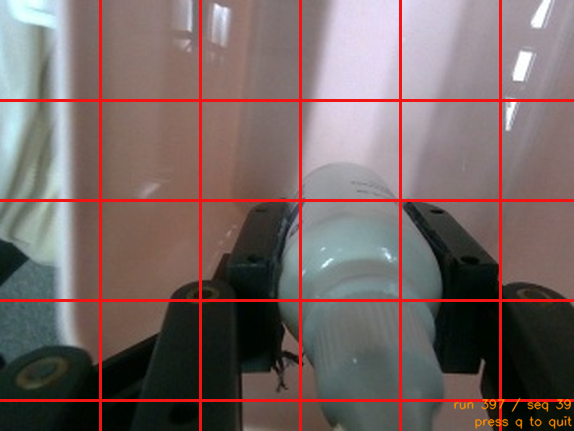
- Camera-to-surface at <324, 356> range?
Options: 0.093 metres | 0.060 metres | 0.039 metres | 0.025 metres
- 0.060 metres
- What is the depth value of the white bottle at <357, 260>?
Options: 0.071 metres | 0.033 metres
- 0.071 metres
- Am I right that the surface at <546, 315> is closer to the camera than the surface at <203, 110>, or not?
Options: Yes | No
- Yes
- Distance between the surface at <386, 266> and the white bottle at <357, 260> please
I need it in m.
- 0.005 metres.
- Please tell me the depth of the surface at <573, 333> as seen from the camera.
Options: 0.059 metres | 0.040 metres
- 0.059 metres
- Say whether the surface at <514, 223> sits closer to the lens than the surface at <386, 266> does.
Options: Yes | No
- No
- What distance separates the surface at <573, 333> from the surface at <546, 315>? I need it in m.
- 0.005 metres.
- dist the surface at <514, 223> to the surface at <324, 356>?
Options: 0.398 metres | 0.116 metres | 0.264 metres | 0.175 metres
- 0.175 metres
